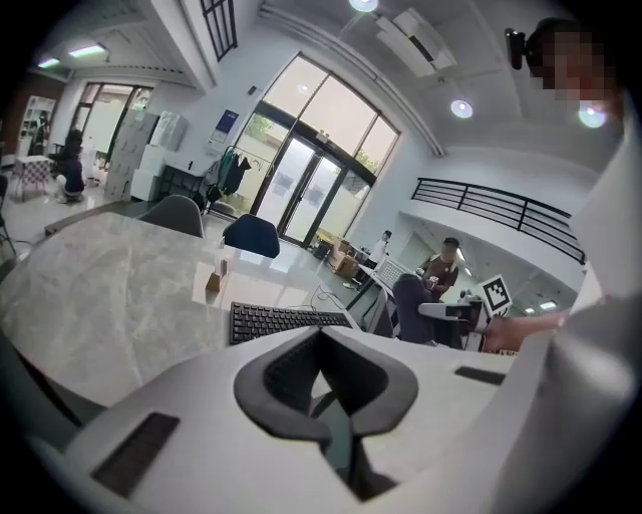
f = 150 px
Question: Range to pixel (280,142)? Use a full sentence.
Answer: Pixel (280,142) sits 2845 mm from the camera.

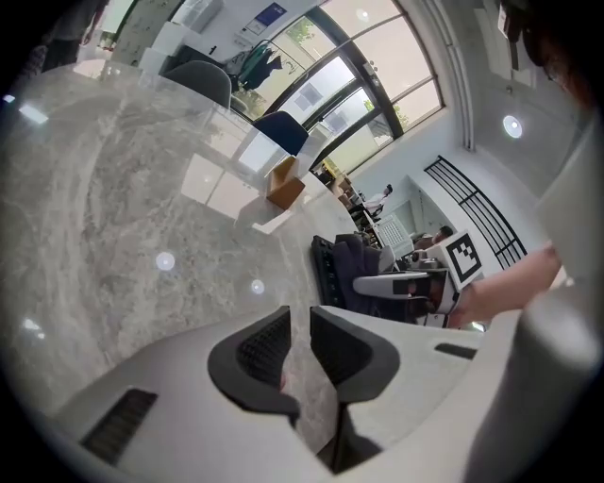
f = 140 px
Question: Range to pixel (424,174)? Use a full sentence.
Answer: Pixel (424,174) sits 3214 mm from the camera.

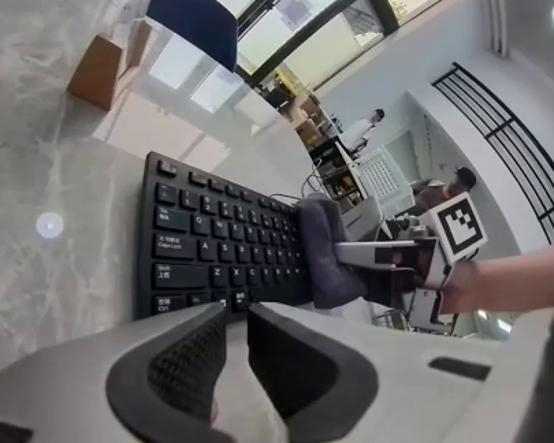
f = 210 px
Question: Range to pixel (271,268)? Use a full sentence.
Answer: Pixel (271,268) sits 202 mm from the camera.

